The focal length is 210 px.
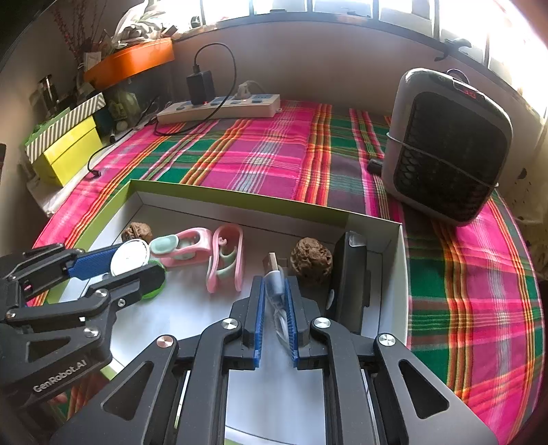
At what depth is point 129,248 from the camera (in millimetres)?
122

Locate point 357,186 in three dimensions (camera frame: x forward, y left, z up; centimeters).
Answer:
(20.1, -8.7, 4.5)

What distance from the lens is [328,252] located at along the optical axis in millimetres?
123

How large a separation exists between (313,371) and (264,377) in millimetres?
29

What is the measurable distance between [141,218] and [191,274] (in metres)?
0.094

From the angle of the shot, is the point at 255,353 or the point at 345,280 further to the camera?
the point at 345,280

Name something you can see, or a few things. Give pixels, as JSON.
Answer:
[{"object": "grey heater", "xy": [448, 148]}, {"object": "small clear-capped USB stick", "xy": [275, 281]}]

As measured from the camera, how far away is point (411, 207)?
17.6 centimetres

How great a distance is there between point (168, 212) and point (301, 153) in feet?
0.542

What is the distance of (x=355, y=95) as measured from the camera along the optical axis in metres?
0.361

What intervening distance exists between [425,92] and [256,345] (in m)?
0.192

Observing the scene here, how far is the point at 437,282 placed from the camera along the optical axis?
0.126m

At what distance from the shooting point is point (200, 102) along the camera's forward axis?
1.134 feet

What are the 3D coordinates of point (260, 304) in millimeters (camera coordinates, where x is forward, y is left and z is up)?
(95, 6, -35)

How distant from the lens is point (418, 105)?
111 millimetres

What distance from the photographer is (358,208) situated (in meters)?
0.180

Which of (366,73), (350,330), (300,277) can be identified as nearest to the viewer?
(350,330)

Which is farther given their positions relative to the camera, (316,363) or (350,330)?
(350,330)
